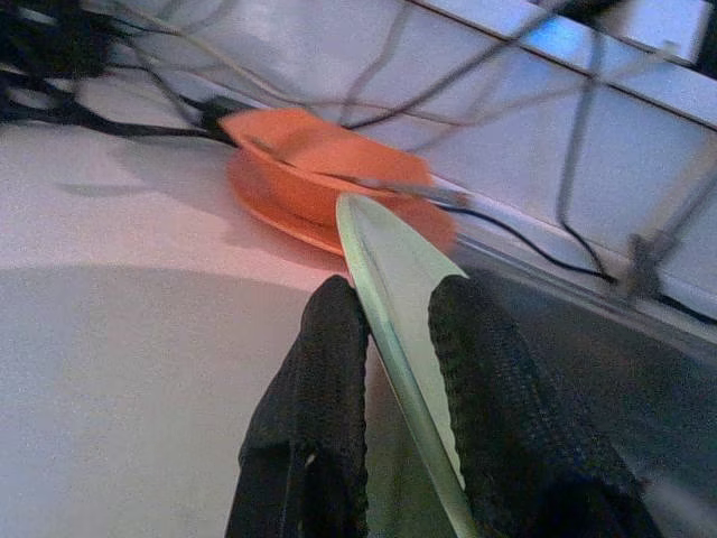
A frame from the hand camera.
What's the as-the-crow-flies distance from the surface at (x=515, y=291) to the surface at (x=640, y=230), in cm? Just the number.
19.0
What depth would a depth sensor at the camera report for the surface at (x=283, y=377), in cm? Just the number.
7.1
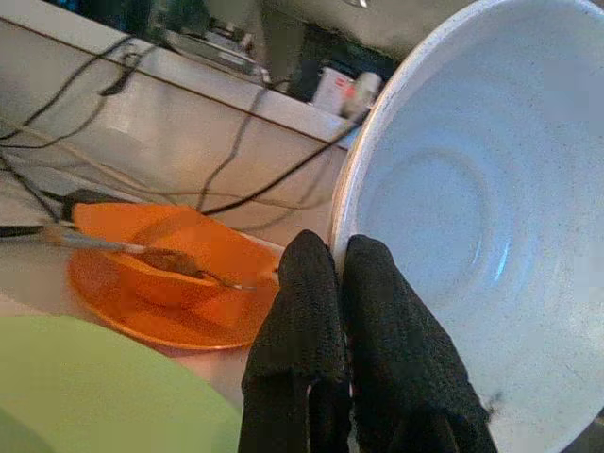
What's the as-the-crow-flies distance from the surface at (x=3, y=348) to the surface at (x=383, y=192), in cm? Just the number.
25.1
What depth would a depth sensor at the camera report for the surface at (x=383, y=192), in cm? Just the number.
13.9
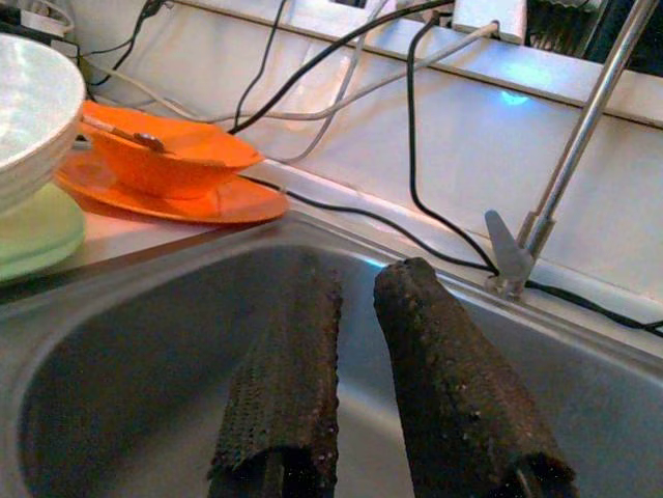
What's the as-the-crow-flies distance from the surface at (x=493, y=132) to the surface at (x=24, y=414), in cm? Just the number.
46.7
What depth would a depth sensor at the camera report for the surface at (x=428, y=198), in cm? Just the number.
51.0
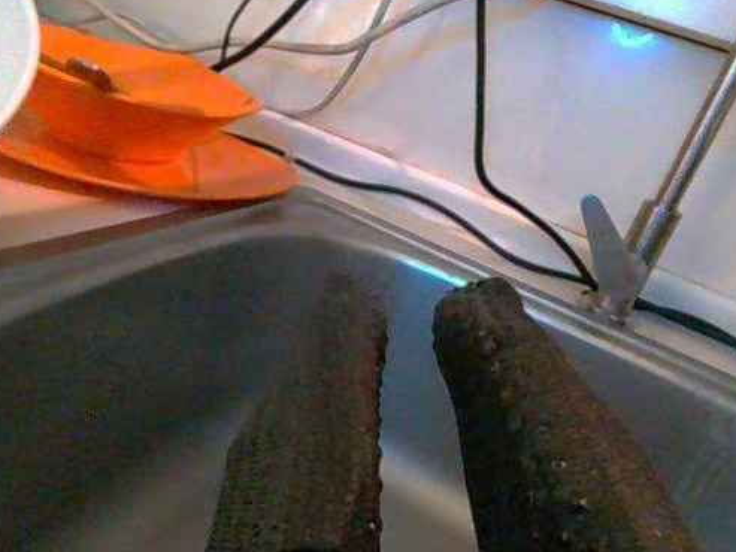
What's the as-the-crow-flies distance from the surface at (x=476, y=146) to the surface at (x=366, y=248), in cm? Just the number.
10.7
What depth would a depth sensor at the camera report for the surface at (x=476, y=146), in cm? Just the number.
42.2
